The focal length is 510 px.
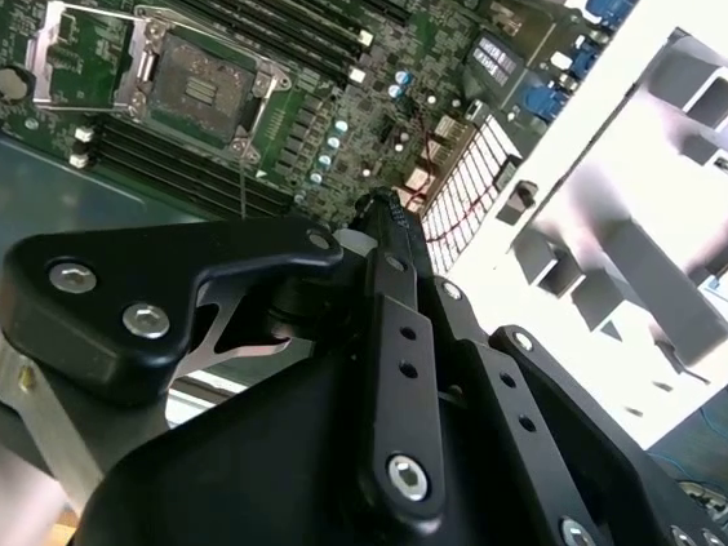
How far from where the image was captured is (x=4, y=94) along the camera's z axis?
0.32m

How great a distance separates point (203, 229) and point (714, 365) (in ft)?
0.97

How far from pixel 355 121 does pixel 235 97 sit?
0.262 ft

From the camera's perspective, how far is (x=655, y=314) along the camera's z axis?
33.1cm

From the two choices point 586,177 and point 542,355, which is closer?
point 542,355

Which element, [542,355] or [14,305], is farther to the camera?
[542,355]

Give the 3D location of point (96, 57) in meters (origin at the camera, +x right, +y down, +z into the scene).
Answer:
(-0.171, -0.138, 0.316)

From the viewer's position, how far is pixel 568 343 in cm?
46.8

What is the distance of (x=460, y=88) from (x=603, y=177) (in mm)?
133

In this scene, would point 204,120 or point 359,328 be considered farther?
point 204,120

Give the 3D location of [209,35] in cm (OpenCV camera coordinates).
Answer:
(-9.5, -14.6, 30.7)

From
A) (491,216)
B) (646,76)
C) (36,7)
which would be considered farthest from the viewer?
(646,76)

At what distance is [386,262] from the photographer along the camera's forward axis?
12.3cm

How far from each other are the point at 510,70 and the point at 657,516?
7.87 inches

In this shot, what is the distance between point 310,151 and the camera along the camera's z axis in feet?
1.14

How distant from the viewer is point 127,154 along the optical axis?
1.144 ft

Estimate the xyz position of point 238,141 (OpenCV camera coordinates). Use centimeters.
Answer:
(-8.5, -8.9, 34.0)

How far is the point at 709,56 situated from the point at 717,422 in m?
1.83

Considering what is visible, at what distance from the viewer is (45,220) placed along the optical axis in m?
0.30

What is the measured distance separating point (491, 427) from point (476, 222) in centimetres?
15.5

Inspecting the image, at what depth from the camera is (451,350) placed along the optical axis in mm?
109

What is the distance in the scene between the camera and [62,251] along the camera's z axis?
3.12 inches

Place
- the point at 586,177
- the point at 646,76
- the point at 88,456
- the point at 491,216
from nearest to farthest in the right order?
the point at 88,456 → the point at 491,216 → the point at 646,76 → the point at 586,177
